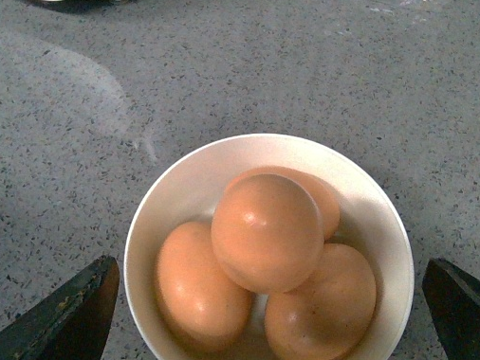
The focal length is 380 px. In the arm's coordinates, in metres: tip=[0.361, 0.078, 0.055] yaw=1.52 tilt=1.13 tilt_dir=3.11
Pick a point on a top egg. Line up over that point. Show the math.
Top egg: at (267, 232)
Where the gripper would land: (256, 337)
Gap right in the picture ≈ 0.003 m
Gap up in the picture ≈ 0.018 m
Picture right, in the arm's axes = (cos(yaw), sin(yaw)) = (cos(1.52), sin(1.52)) = (0.051, 0.999)
Picture up, in the arm's axes = (-sin(yaw), cos(yaw)) = (-0.999, 0.051)
Move = gap right × picture right + gap up × picture up = 0.003 × (0.051, 0.999) + 0.018 × (-0.999, 0.051) = (-0.018, 0.004) m
New position = tip + move = (0.361, 0.078) + (-0.018, 0.004) = (0.343, 0.082) m
Length of the move = √((-0.018)² + 0.004²) = 0.018 m
Lined up already (within 0.02 m)? 0.018 < 0.02, so yes
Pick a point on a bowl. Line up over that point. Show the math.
Bowl: at (176, 184)
Where the gripper would land: (256, 337)
Gap right in the picture ≈ -0.036 m
Gap up in the picture ≈ 0.059 m
Picture right, in the arm's axes = (cos(yaw), sin(yaw)) = (cos(1.52), sin(1.52)) = (0.051, 0.999)
Picture up, in the arm's axes = (-sin(yaw), cos(yaw)) = (-0.999, 0.051)
Move = gap right × picture right + gap up × picture up = -0.036 × (0.051, 0.999) + 0.059 × (-0.999, 0.051) = (-0.061, -0.033) m
New position = tip + move = (0.361, 0.078) + (-0.061, -0.033) = (0.300, 0.045) m
Length of the move = √((-0.061)² + (-0.033)²) = 0.069 m
Lined up already (within 0.02 m)? 0.069 ≥ 0.02, so no
